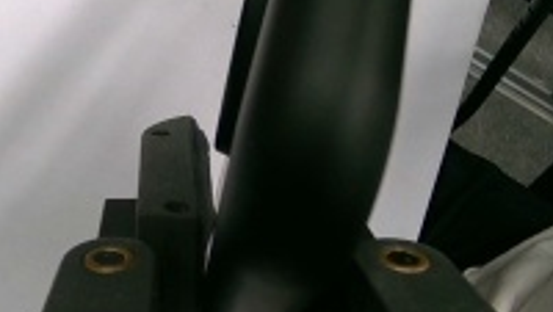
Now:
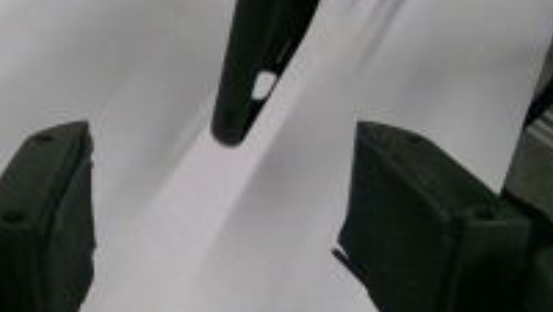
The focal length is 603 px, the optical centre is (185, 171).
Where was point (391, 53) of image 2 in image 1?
hidden
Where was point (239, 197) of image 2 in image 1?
hidden
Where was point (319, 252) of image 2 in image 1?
hidden
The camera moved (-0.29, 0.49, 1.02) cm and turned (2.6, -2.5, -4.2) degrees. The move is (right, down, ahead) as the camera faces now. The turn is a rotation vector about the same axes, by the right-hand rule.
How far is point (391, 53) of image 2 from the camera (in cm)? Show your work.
Same point in image 1: hidden, so can't triangulate
Depth ≈ 31.8 cm
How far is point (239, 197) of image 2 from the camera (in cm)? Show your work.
Same point in image 1: hidden, so can't triangulate
Depth ≈ 25.5 cm
